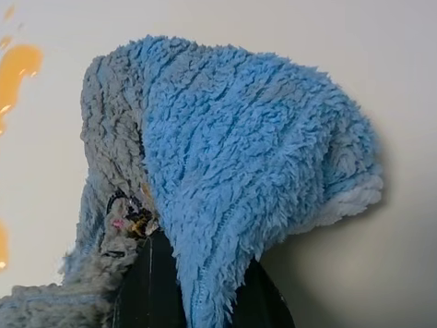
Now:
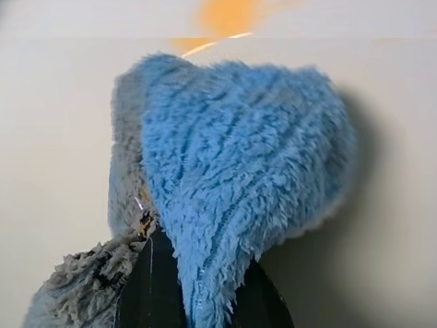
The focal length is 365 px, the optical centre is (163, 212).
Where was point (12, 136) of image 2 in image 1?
out of view
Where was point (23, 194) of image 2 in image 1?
out of view
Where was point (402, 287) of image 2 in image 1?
[30, 124]
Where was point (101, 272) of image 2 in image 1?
moved
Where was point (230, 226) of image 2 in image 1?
moved
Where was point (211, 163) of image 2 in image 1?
moved
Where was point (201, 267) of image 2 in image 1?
moved
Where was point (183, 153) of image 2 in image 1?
moved
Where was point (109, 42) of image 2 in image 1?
out of view
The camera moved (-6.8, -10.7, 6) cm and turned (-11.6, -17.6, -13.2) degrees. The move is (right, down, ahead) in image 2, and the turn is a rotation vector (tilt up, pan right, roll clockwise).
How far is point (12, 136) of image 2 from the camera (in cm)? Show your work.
Match in image 1: out of view, so can't triangulate
Depth by eye ≈ 24.9 cm
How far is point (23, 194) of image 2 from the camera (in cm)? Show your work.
Match in image 1: out of view, so can't triangulate
Depth by eye ≈ 22.7 cm
